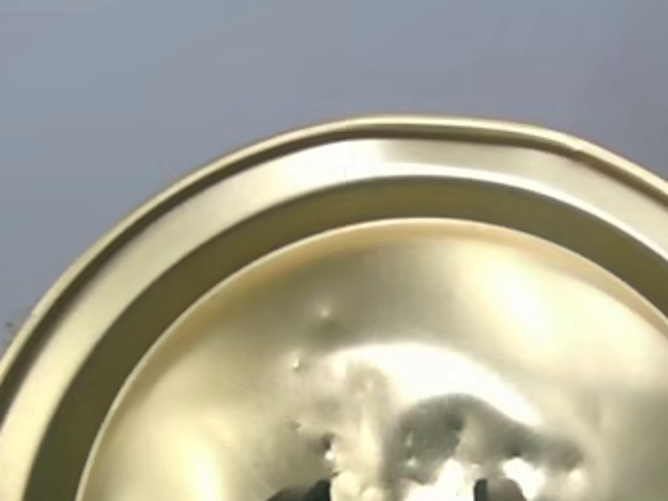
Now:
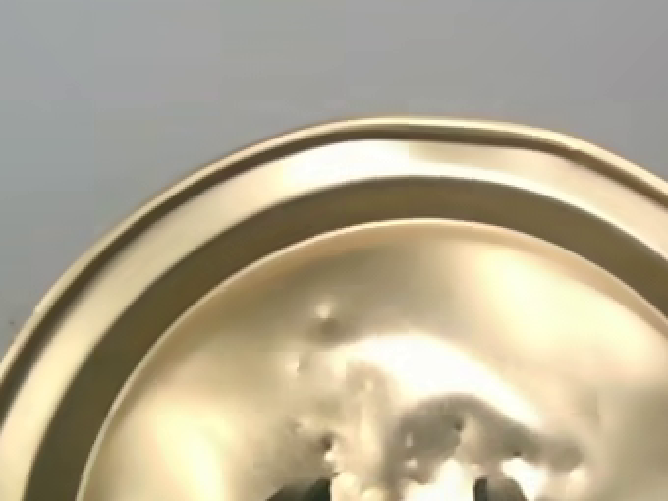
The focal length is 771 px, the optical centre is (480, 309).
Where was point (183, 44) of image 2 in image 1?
out of view
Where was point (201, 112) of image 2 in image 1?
out of view
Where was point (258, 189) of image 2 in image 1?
moved
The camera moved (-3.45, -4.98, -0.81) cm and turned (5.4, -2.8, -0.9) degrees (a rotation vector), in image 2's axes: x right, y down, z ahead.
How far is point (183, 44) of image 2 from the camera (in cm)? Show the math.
Same point in image 1: out of view, so can't triangulate
Estimated depth ≈ 30.1 cm
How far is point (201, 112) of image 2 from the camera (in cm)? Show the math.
Same point in image 1: out of view, so can't triangulate
Estimated depth ≈ 31.4 cm
